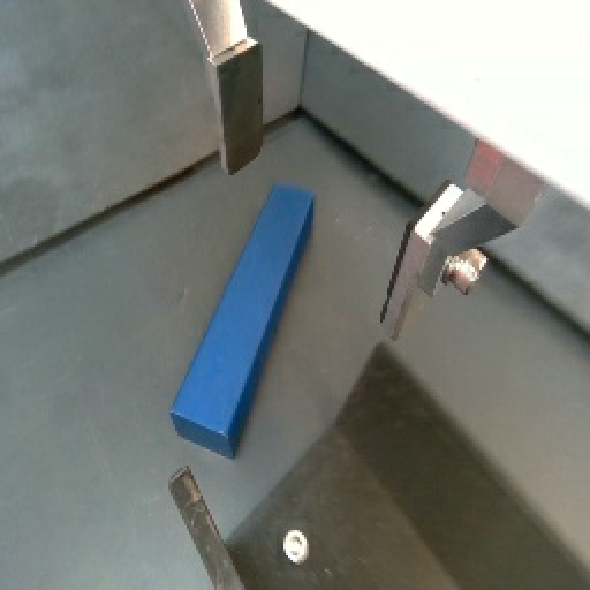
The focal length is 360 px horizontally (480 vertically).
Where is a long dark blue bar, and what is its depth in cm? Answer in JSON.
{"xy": [213, 406], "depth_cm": 17.7}
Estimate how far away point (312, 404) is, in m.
0.201
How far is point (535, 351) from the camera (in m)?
0.218
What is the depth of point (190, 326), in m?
0.229
